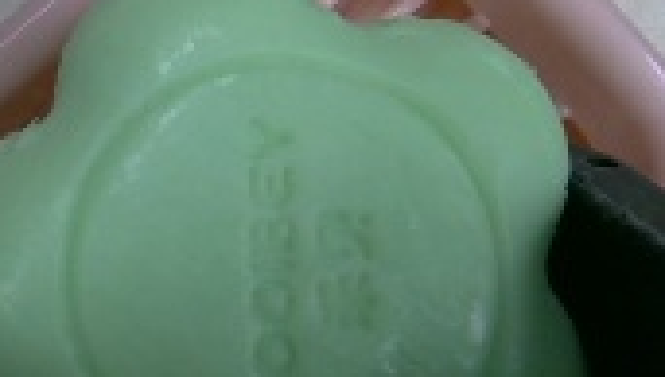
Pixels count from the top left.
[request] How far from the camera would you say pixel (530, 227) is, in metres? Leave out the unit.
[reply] 0.084
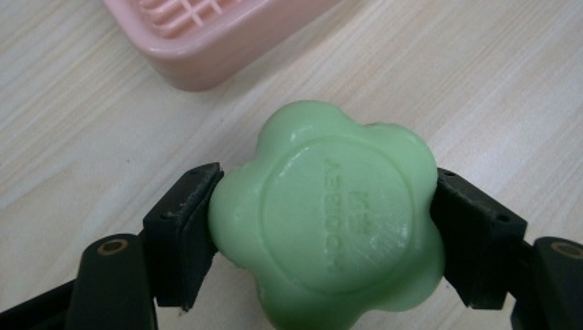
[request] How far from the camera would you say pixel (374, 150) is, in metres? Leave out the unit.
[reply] 0.075
